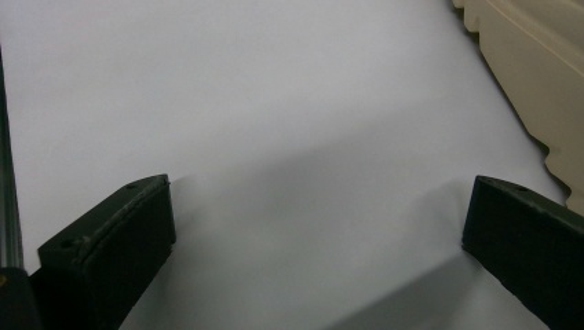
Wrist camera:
Input: Any idea how far the surface at (66, 183) is from the surface at (77, 47) in inches? Leave out the unit.
Output: 3.0
Input: am i right that the surface at (77, 47) is further from camera than the surface at (66, 183)
Output: yes
Input: How far does the surface at (77, 164) lie from the point of view of this shot in inches? Leave out the unit.
Output: 4.9
Input: Could you work out the distance between the surface at (230, 213) and the surface at (77, 164) in inches? Leave out the unit.
Output: 2.7
Input: Range to the surface at (488, 246) in inches? Leave out the unit.
Output: 3.1
